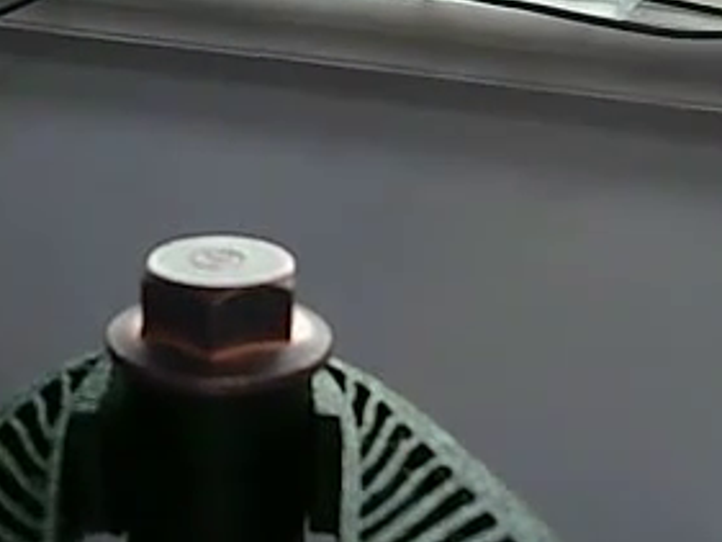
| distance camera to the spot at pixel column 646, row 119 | 0.44 metres. |
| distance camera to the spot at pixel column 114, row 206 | 0.48 metres. |
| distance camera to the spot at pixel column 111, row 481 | 0.12 metres. |
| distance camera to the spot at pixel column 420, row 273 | 0.47 metres. |
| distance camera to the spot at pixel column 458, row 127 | 0.45 metres. |
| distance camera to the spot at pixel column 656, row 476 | 0.49 metres. |
